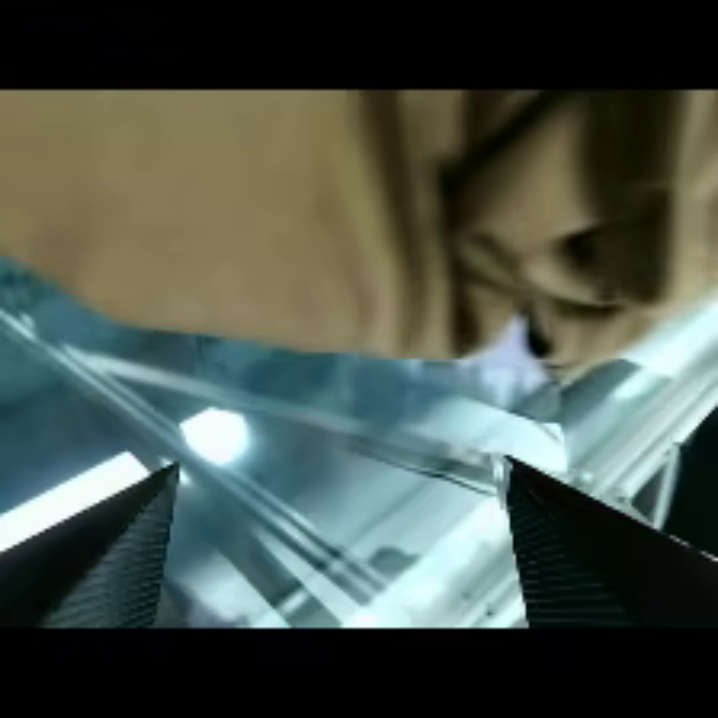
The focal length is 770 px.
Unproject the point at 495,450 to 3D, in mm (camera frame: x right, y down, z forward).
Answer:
(97, 48, 465)

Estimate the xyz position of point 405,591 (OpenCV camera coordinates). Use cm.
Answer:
(4.0, 12.6, 44.0)

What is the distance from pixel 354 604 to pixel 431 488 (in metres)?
0.074

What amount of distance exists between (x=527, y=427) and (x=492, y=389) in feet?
0.191

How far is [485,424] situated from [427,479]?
57 mm

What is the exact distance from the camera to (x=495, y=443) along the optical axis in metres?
0.464

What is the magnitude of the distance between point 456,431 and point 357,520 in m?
0.084

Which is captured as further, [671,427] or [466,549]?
[671,427]

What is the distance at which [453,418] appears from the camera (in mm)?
426

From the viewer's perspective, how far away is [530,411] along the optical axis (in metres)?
0.491

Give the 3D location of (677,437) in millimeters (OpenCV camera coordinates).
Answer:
(294, 57, 658)

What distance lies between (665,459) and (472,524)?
0.273 metres

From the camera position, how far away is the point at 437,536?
44.5cm

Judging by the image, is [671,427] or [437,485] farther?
[671,427]

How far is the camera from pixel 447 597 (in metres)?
0.484

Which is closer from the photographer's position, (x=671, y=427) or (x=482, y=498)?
(x=482, y=498)

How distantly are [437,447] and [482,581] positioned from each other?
0.143 meters

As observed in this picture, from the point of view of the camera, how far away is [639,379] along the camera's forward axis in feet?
1.925

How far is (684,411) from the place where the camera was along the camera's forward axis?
26.60 inches

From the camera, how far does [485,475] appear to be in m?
0.461

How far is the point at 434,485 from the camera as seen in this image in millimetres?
424
